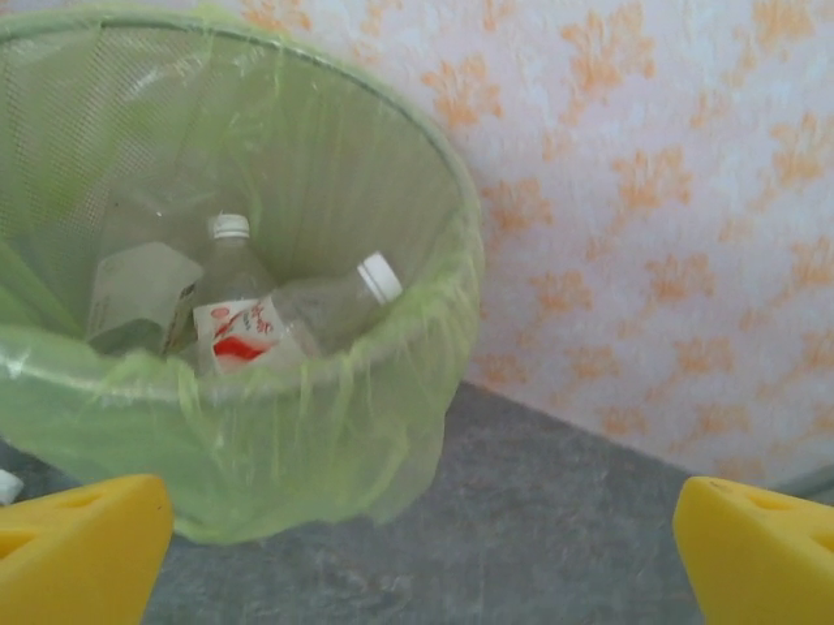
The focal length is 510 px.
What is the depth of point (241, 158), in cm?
36.4
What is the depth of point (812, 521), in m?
0.07
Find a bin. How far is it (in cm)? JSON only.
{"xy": [340, 175], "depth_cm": 36.3}
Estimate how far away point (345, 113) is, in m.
0.34
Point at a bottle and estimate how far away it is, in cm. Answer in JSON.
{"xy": [310, 318], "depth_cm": 30.6}
